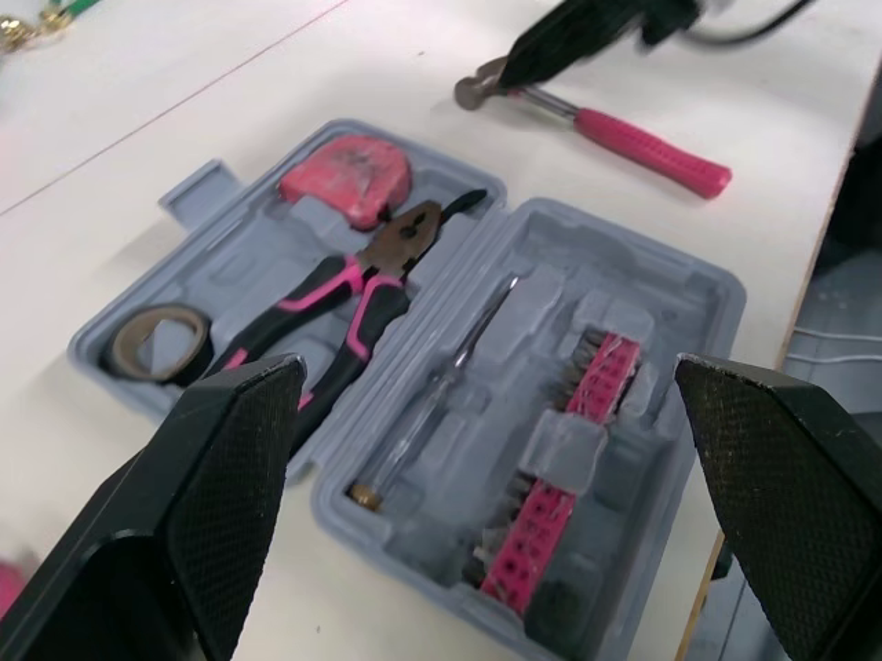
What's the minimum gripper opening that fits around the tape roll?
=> 1.8 inches
